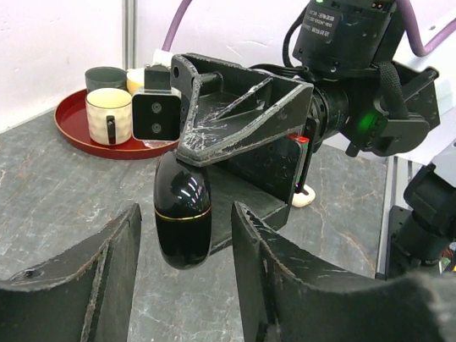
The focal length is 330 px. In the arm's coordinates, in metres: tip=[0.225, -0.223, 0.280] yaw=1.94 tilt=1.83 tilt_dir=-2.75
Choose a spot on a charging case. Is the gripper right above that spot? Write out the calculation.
Charging case: at (182, 212)
Going straight down, the gripper lands at: (186, 212)
Gap right in the picture ≈ -0.002 m
Gap up in the picture ≈ -0.019 m
Picture right, in the arm's axes = (cos(yaw), sin(yaw)) = (cos(1.94), sin(1.94)) = (-0.361, 0.933)
Picture up, in the arm's axes = (-sin(yaw), cos(yaw)) = (-0.933, -0.361)
Move = gap right × picture right + gap up × picture up = -0.002 × (-0.361, 0.933) + (-0.019) × (-0.933, -0.361) = (0.018, 0.005) m
New position = tip + move = (0.225, -0.223) + (0.018, 0.005) = (0.243, -0.218) m
Length of the move = √(0.018² + 0.005²) = 0.019 m
Lined up (within 0.02 m)? 0.019 < 0.02, so yes
